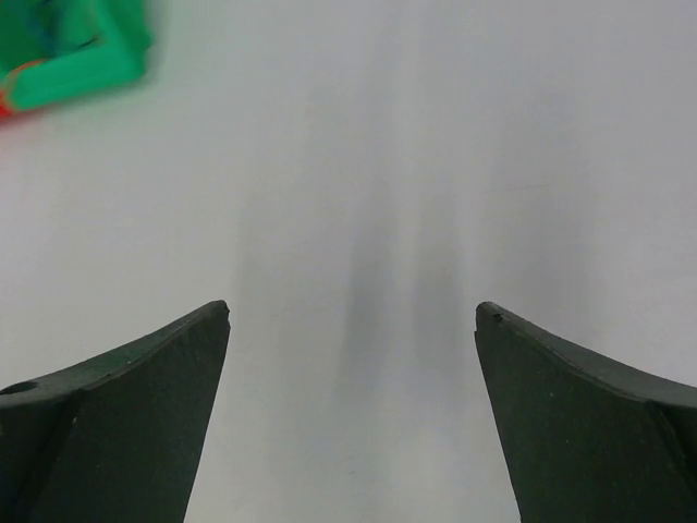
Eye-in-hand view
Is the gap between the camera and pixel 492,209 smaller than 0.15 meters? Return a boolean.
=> false
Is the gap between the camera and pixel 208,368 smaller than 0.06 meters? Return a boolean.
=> false
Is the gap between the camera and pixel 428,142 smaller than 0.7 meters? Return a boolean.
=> true
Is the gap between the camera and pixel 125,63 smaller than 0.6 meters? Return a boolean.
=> true
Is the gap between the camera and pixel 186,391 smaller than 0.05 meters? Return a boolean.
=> false
